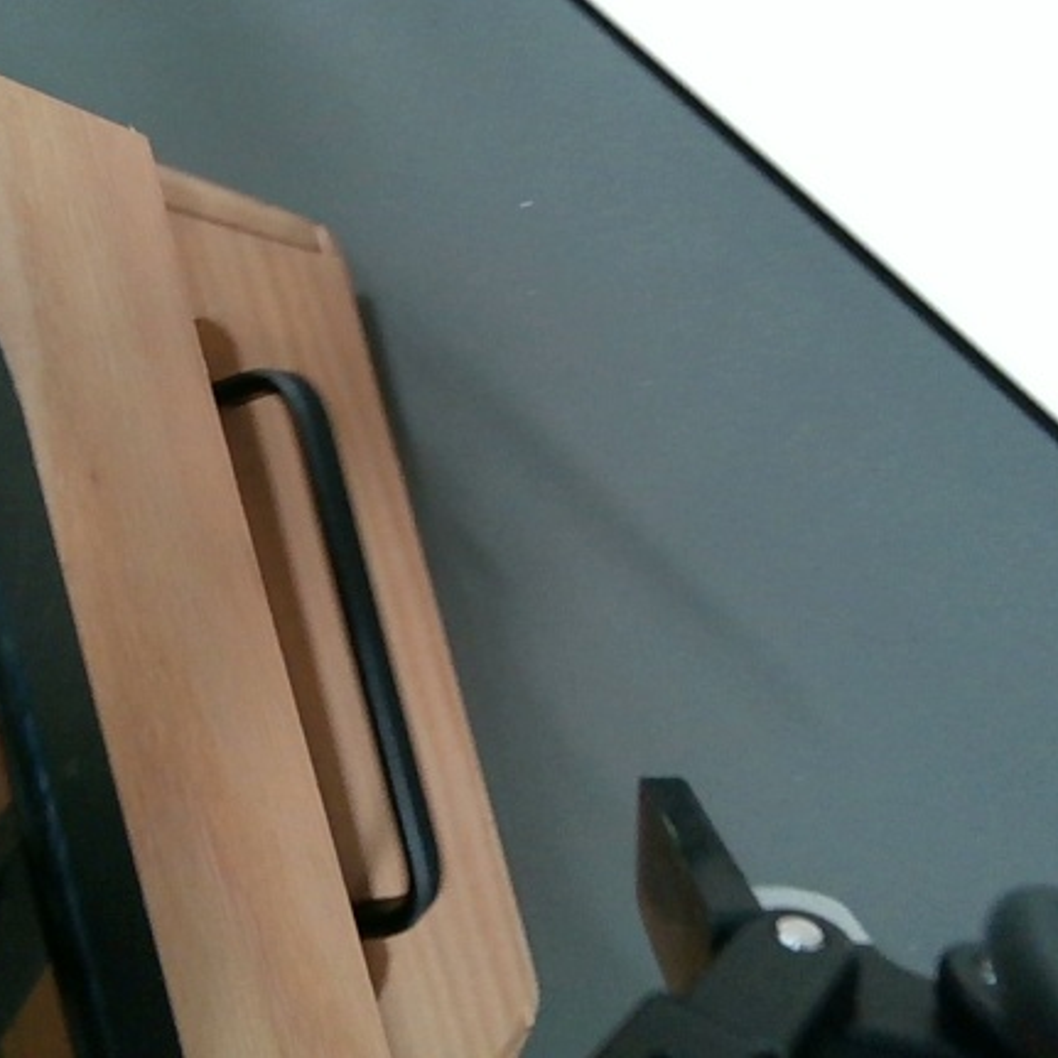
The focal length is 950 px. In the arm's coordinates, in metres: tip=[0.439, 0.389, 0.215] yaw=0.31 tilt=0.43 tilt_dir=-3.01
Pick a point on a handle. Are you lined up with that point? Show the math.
Handle: at (379, 916)
Spot straight below the gripper: (636, 571)
Gap right in the image ≈ -0.051 m
Gap up in the image ≈ -0.087 m
Image right, in the arm's axes = (cos(yaw), sin(yaw)) = (cos(0.31), sin(0.31)) = (0.952, 0.305)
Image up, in the arm's axes = (-sin(yaw), cos(yaw)) = (-0.305, 0.952)
Move = gap right × image right + gap up × image up = -0.051 × (0.952, 0.305) + (-0.087) × (-0.305, 0.952) = (-0.022, -0.098) m
New position = tip + move = (0.439, 0.389) + (-0.022, -0.098) = (0.417, 0.291) m
Length of the move = √((-0.022)² + (-0.098)²) = 0.100 m
Lined up (within 0.02 m)? 0.100 ≥ 0.02, so no
